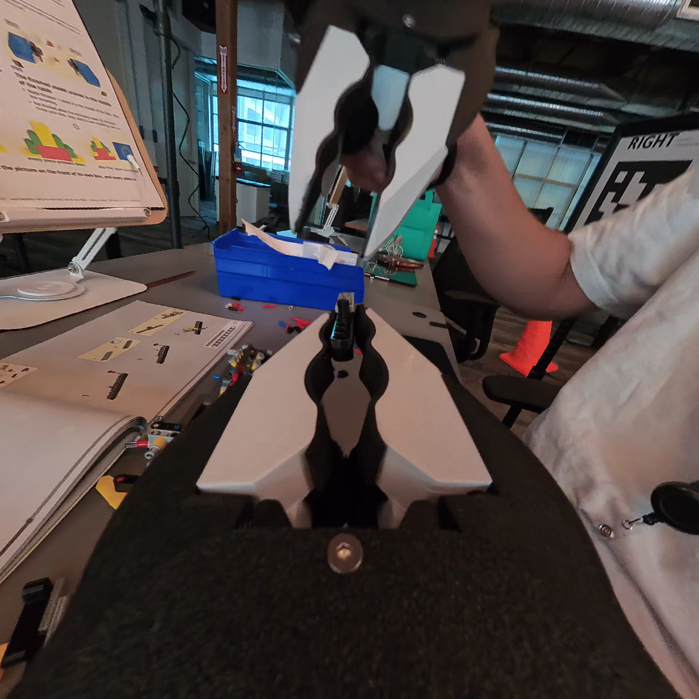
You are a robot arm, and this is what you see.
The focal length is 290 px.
Roughly how far is the blue bin at (x=287, y=280) from the sheet holder at (x=56, y=113) in the actual scene? (in centimetres) Leave out the unit. 36.2
Which one is less deep in the scene, the grey beam at (x=346, y=298) or the sheet holder at (x=56, y=113)? grey beam
Estimate depth: the black beam at (x=342, y=335). (in centimetres) Leave out the unit. 12.0
how far is it the black beam at (x=342, y=335) to the grey beam at (x=346, y=298)
(in centimetres) Leave out the unit. 2.1
Checking: how far is the spot at (x=203, y=502) from my camera right now? (in centimetres) Leave out the unit. 6.1
please estimate depth for the open instruction booklet at (x=113, y=359)
(in centimetres) Leave out the unit. 33.9
How far does the camera sit from the spot at (x=443, y=494)? (in centimetres) Leave out the unit. 6.3
